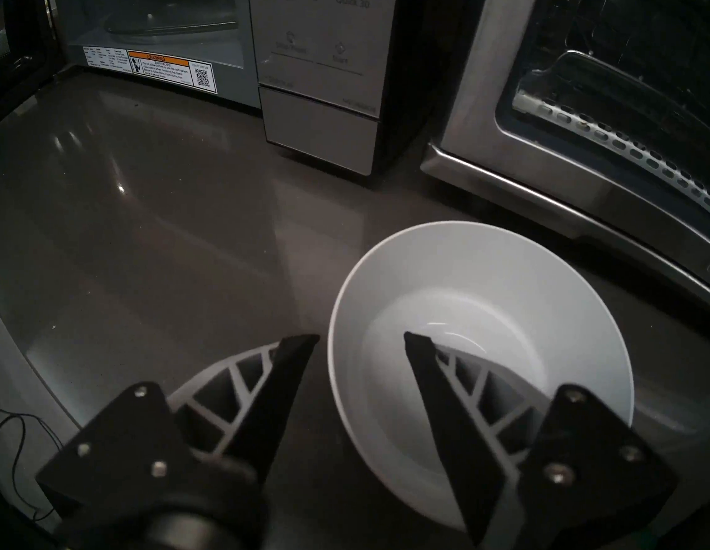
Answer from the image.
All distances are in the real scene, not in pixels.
The straight-line distance between the point at x=165, y=165 and the point at x=304, y=432 is 21.0 centimeters.
Of the point at x=165, y=165 and the point at x=501, y=246, the more remote from the camera is the point at x=165, y=165.
Seen from the camera, the point at x=197, y=175 lies at a depth of 20.8 centimeters.
